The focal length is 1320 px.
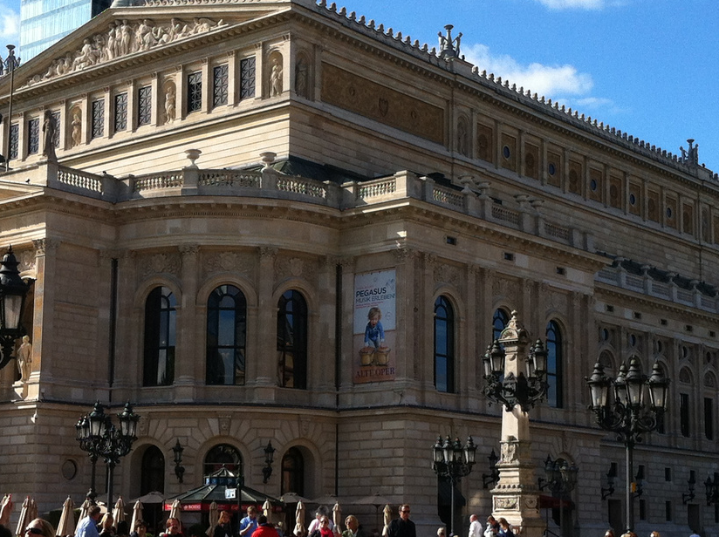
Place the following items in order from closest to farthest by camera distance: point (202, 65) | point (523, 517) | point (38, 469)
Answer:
1. point (523, 517)
2. point (38, 469)
3. point (202, 65)

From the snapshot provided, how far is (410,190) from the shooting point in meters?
50.7

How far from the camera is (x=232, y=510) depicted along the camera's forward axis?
43257mm

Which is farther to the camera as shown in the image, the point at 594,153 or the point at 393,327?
the point at 594,153

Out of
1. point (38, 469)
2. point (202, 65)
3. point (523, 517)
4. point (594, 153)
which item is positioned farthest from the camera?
point (594, 153)

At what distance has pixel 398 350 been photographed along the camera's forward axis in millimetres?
50047

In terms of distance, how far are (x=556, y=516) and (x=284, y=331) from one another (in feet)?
50.2

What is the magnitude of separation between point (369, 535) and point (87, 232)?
15887 millimetres

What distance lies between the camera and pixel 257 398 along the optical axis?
162 ft

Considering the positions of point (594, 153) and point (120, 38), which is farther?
point (594, 153)

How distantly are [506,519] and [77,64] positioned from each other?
37297mm

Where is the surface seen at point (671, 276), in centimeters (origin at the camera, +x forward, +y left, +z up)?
(7807, -1841, -50)

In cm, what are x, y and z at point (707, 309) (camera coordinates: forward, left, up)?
(7781, -2048, -245)

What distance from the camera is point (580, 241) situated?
59.9 m

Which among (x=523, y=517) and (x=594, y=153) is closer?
(x=523, y=517)

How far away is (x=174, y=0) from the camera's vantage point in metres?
59.5

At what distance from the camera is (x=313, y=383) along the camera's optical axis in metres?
51.3

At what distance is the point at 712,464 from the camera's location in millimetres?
75826

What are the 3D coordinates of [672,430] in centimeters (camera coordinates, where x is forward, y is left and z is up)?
(7384, -1755, -908)

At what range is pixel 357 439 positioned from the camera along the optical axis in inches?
1981

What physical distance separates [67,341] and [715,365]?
143 ft

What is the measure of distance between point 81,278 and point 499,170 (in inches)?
956

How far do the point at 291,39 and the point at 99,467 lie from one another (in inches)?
760
